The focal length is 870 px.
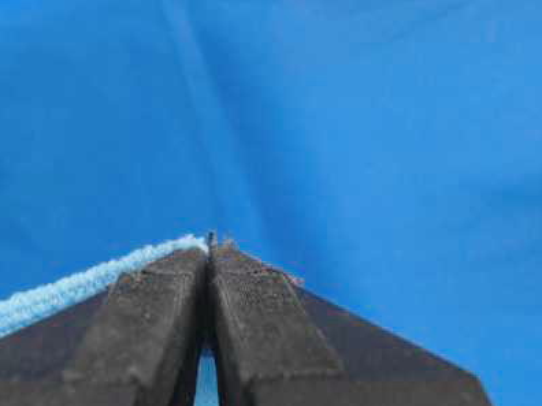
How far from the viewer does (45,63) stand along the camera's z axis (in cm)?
37.7

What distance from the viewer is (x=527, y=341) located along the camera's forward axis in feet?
0.98

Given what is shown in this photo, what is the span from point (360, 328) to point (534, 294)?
0.723 feet

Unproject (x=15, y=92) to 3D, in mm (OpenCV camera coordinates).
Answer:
(-111, -48, 374)

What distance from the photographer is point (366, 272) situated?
0.32m

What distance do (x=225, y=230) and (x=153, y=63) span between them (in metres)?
0.09

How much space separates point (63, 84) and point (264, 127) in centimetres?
9.3

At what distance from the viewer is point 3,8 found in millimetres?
393

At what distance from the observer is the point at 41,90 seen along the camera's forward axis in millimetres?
372

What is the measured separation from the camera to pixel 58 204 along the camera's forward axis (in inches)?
13.71

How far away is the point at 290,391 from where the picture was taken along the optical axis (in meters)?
0.08

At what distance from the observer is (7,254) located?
342 mm

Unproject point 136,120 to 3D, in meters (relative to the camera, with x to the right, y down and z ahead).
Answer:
(-0.056, -0.034, 0.359)

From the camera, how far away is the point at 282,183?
336 mm

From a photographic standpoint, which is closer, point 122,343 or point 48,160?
point 122,343

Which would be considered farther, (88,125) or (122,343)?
(88,125)

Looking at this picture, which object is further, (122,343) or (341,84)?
(341,84)

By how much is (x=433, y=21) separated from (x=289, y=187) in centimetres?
9.0

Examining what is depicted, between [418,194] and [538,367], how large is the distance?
7.4cm

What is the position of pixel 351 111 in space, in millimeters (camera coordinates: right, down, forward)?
(31, -36, 345)

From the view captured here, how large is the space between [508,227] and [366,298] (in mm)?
56
